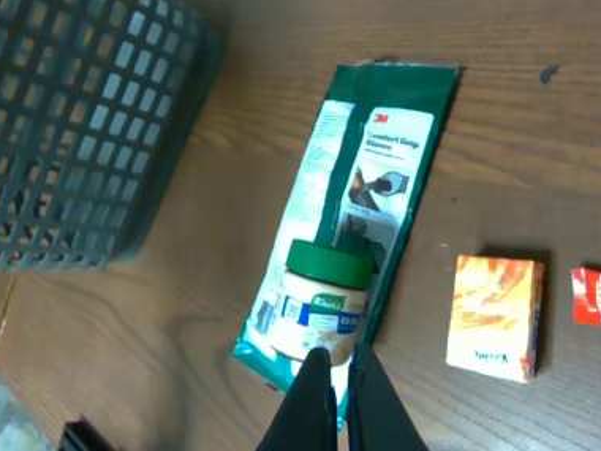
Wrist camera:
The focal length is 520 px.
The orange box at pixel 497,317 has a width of 2 inches.
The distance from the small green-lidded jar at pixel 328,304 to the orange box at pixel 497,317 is 5 inches.
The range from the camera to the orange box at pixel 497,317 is 13 inches.
